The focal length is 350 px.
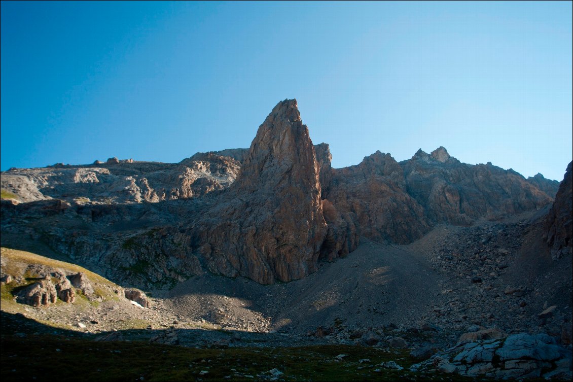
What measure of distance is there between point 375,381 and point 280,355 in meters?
20.9

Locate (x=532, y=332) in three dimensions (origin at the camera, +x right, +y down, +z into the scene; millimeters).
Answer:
(41514, 23906, 58500)

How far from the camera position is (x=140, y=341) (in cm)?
5353

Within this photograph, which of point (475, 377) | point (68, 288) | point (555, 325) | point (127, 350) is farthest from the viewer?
point (68, 288)

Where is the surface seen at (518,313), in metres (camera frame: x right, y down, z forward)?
(45.65, 24.05, 68.12)

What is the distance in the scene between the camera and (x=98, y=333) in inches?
2344

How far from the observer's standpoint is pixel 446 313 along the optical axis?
256ft

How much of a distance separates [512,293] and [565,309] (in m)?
16.9

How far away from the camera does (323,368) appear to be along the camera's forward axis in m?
40.5

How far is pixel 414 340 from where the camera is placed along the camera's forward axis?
65625 mm

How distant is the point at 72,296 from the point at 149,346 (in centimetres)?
3220

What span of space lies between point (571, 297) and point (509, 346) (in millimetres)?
34935

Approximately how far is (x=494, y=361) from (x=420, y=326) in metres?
38.0

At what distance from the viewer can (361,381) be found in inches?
1296

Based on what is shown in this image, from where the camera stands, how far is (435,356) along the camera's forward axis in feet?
144

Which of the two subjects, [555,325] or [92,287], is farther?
[92,287]

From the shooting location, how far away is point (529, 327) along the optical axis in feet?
201

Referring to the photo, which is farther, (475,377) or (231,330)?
(231,330)

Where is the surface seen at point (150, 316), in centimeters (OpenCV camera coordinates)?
(-3061, 2838, 7812)

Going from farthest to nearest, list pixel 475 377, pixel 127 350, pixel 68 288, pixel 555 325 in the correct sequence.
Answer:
pixel 68 288, pixel 555 325, pixel 127 350, pixel 475 377

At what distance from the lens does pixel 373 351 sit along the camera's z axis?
5638 cm

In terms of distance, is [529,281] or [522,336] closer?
[522,336]

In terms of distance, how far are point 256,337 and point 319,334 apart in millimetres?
14566
